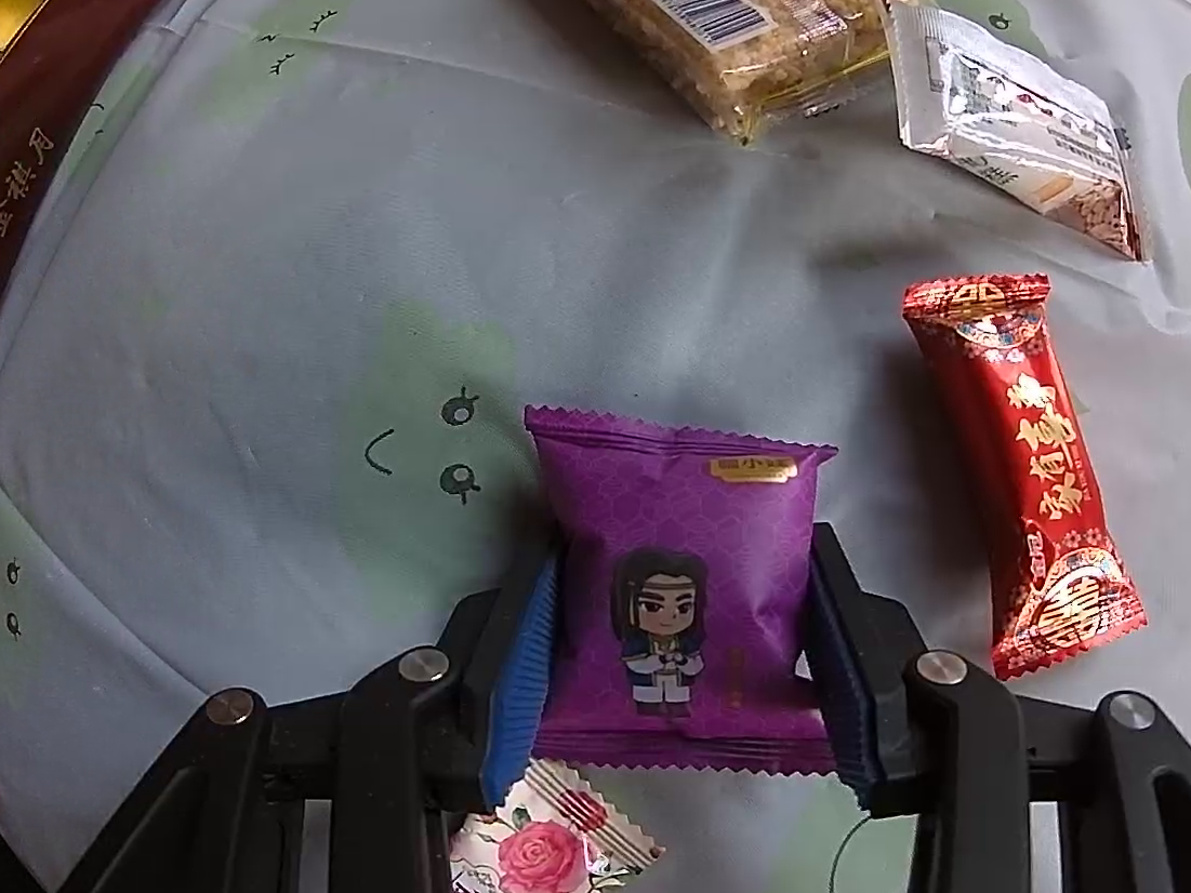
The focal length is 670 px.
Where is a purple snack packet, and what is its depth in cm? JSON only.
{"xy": [693, 475], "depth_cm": 10.3}
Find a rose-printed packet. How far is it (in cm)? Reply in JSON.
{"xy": [542, 864], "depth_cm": 8.9}
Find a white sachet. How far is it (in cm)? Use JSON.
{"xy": [1018, 118], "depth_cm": 13.8}
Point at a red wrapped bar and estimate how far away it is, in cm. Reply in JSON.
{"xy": [1029, 475], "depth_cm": 11.2}
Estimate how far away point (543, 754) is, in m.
0.095
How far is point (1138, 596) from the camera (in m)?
0.117
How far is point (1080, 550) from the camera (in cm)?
10.7
